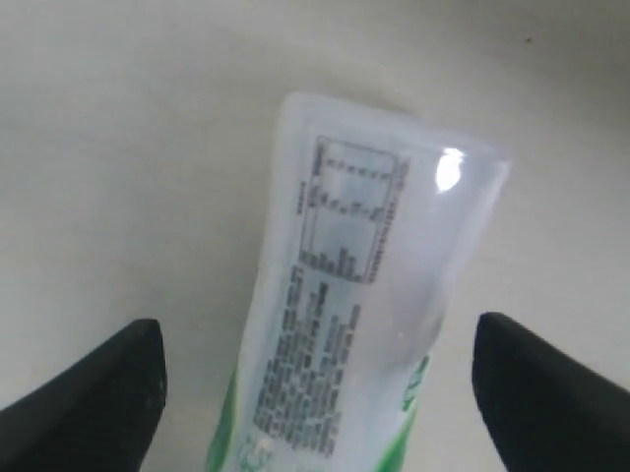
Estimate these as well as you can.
Given the surface at (57, 449) and the surface at (184, 79), return the one farther from the camera. Answer: the surface at (184, 79)
If I'm looking through this camera, how far away is the surface at (558, 177)? Answer: ~6.6 inches
What's the as-the-crow-flies distance from the surface at (79, 235) to the surface at (126, 155)? Answer: ~1.5 inches
I'd like to know which is nearer the camera: the surface at (34, 167) or the surface at (397, 33). Answer: the surface at (397, 33)
